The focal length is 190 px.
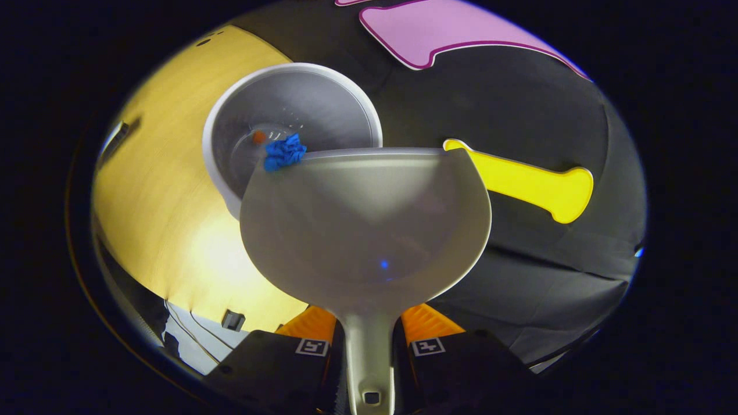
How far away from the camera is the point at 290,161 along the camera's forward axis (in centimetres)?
17.4

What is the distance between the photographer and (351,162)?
17.8 cm

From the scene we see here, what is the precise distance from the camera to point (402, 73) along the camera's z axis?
21.8cm

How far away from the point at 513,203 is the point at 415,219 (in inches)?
10.58

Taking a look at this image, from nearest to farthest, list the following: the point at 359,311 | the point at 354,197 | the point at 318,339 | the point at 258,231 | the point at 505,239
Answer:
the point at 318,339, the point at 359,311, the point at 258,231, the point at 354,197, the point at 505,239

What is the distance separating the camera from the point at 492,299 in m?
0.452

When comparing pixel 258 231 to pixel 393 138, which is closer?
pixel 258 231

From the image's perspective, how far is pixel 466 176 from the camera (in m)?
0.166

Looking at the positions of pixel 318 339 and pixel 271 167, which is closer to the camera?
pixel 318 339

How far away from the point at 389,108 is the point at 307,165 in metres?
0.245

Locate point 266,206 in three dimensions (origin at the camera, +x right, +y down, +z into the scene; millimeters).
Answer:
(-96, -2, 157)

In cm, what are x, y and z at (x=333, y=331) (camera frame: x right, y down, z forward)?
(-2.0, 7.9, 8.2)

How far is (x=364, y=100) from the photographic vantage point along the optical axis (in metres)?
0.245

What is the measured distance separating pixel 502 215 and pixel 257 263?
0.447m

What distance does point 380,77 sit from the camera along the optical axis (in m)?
0.251

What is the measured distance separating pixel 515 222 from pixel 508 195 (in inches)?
3.71

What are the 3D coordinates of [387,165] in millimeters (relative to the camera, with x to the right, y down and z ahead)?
(18, -46, 178)

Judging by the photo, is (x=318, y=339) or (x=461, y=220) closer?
(x=318, y=339)

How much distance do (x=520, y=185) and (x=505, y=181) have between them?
0.031 m

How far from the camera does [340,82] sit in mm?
214

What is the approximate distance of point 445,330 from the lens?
0.250 feet

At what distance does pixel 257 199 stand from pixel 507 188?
37.4cm

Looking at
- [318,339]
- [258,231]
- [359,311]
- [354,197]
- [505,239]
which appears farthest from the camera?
[505,239]
